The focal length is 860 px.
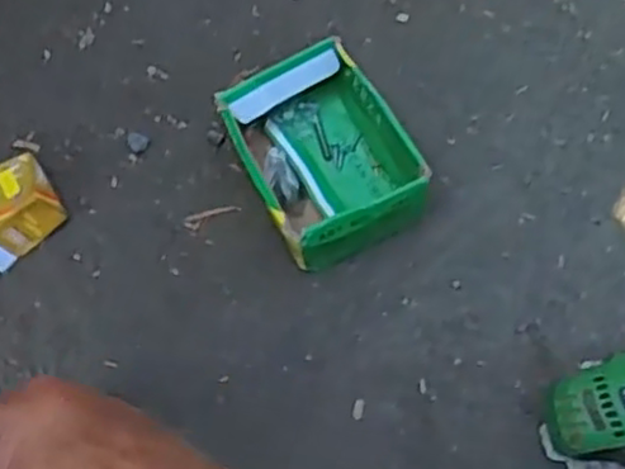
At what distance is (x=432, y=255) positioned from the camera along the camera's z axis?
0.611 m

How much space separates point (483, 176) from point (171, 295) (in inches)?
9.55

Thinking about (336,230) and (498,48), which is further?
(498,48)

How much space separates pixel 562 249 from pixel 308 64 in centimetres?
21.9

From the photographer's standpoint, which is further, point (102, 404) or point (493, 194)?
point (493, 194)

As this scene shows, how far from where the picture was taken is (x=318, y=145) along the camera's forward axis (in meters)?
0.636

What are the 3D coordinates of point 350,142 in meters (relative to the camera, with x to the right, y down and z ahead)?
(0.028, -0.068, 0.633)

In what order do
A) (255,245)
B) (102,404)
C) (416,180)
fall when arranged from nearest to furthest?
(102,404) < (416,180) < (255,245)

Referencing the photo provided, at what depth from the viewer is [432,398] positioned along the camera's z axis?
0.584 m

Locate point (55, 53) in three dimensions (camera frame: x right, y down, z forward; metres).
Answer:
(-0.210, -0.147, 0.691)

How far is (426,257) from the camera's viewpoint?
610 millimetres

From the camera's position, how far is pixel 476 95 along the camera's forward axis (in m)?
0.651

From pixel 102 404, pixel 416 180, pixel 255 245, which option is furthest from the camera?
pixel 255 245

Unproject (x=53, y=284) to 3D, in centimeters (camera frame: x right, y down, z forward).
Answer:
(-19.2, 3.7, 63.0)

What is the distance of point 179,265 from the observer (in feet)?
2.044

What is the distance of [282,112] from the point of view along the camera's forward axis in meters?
0.640

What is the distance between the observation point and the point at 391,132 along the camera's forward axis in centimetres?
59.5

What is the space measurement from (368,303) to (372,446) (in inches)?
3.83

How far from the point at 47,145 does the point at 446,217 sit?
0.312m

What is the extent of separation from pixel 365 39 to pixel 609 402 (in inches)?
12.71

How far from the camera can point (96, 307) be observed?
0.622 meters

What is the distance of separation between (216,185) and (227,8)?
155 millimetres

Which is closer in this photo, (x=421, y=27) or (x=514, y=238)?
(x=514, y=238)
